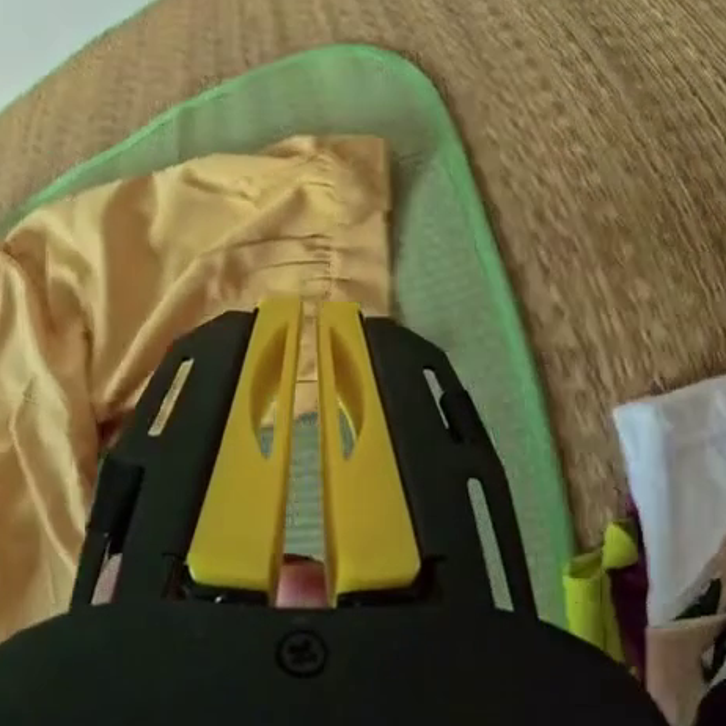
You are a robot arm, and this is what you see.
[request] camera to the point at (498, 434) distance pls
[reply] 9.4 inches
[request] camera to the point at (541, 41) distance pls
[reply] 11.0 inches
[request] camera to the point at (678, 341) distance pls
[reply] 8.8 inches
